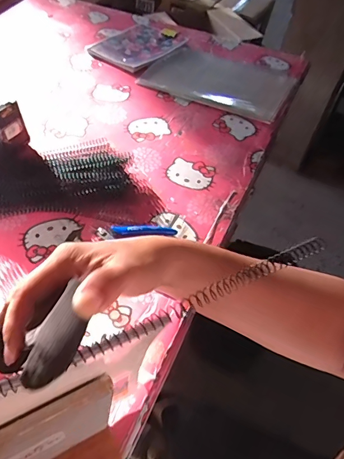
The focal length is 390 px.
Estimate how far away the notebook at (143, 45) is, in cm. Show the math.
Endpoints: (87, 50), (186, 38)
True size ≈ 25.5 cm
Apparent size = √((186 - 87)² + (50 - 38)²) = 100 px
Distance = focal length × true size / apparent size = 390 × 25.5 / 100 = 99.5 cm
